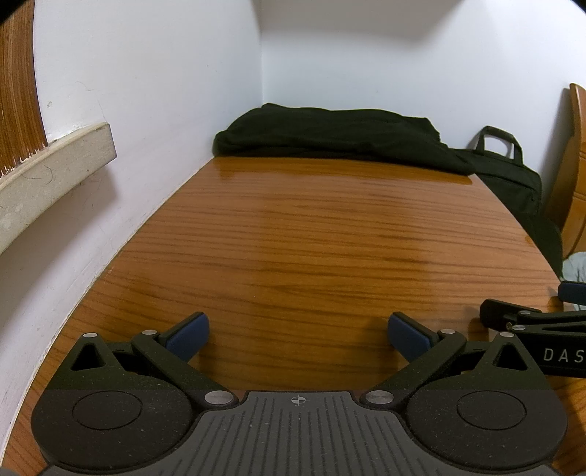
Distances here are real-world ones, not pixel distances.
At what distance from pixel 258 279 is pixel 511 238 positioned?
10.70 inches

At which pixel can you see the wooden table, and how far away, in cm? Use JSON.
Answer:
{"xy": [311, 238], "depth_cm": 23.8}

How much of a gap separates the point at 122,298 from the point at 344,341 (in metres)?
0.160

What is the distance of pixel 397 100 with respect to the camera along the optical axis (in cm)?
69.6

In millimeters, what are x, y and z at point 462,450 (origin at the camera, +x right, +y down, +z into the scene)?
(31, 40, 33)

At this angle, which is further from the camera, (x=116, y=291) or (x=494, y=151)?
(x=494, y=151)

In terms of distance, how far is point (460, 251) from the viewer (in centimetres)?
22.3

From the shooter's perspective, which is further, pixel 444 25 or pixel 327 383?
pixel 444 25

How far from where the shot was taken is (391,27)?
562mm

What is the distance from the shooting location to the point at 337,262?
211 mm

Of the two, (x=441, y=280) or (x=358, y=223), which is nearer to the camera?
(x=441, y=280)

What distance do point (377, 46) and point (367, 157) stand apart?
1.526 feet

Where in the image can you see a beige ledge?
(48, 172)

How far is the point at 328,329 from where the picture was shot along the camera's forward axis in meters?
0.159

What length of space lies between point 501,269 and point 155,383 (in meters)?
0.264

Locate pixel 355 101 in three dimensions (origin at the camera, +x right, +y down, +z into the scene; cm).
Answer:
(16.7, -40.3, 70.8)

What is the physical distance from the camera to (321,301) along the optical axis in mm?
178

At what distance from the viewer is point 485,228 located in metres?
0.256

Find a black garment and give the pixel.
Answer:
[330,134]

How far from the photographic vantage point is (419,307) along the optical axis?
17.1 centimetres
